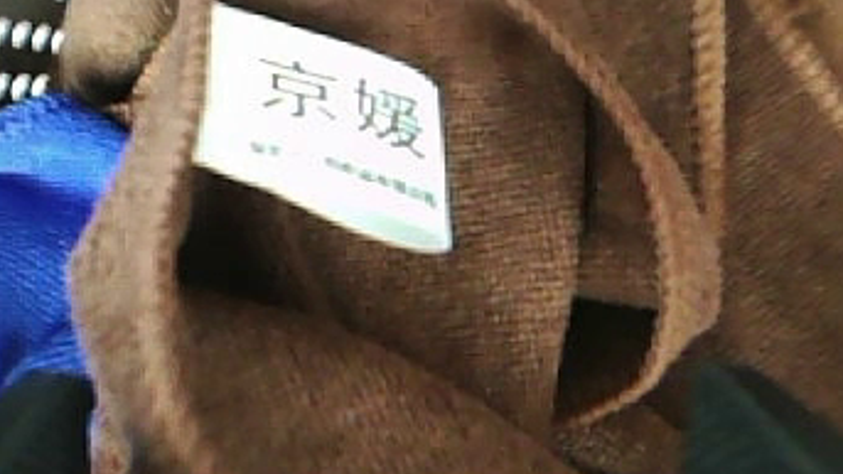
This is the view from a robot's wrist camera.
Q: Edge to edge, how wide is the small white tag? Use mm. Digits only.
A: 31
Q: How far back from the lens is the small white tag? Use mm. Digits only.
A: 141
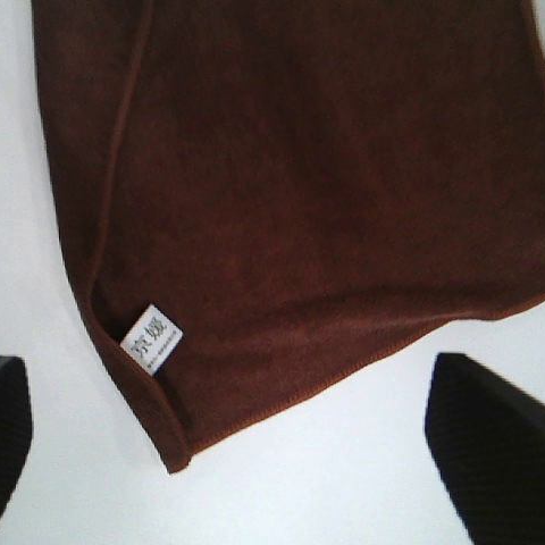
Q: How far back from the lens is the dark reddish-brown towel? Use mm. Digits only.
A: 337
